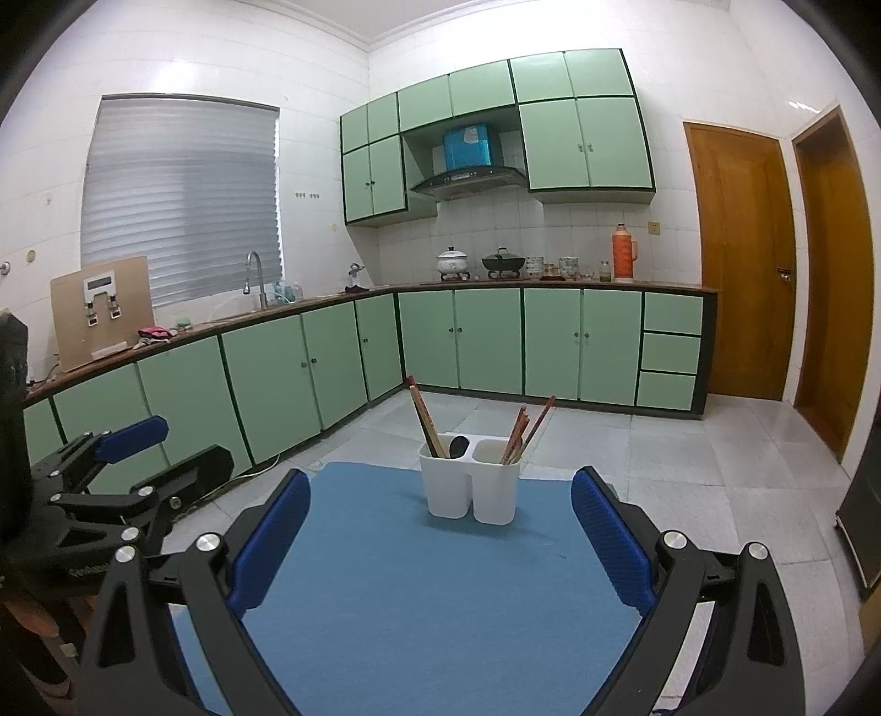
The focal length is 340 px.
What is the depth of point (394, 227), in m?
2.84
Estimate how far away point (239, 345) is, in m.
1.38
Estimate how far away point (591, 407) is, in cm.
195.8
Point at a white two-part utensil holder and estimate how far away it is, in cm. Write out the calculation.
Location: (478, 478)
Endpoints: (421, 472), (517, 483)
Apparent size = sqrt((517 - 421)^2 + (483 - 472)^2) = 97 px
True size: about 14.3 cm
Depth = focal length * true size / apparent size = 340 * 14.3 / 97 = 50.1 cm
